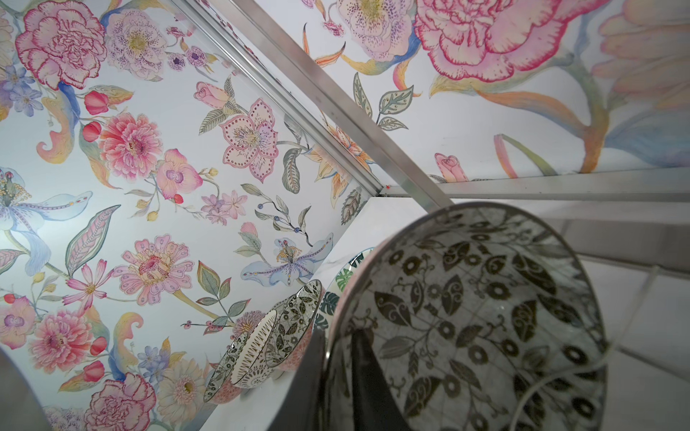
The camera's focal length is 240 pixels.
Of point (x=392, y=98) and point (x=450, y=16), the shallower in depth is point (x=450, y=16).
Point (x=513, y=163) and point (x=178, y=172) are 61.6 centimetres apart.
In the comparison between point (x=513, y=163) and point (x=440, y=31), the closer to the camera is point (x=440, y=31).
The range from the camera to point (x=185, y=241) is 54.9 centimetres.
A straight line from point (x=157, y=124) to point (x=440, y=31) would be 57.4 centimetres long.
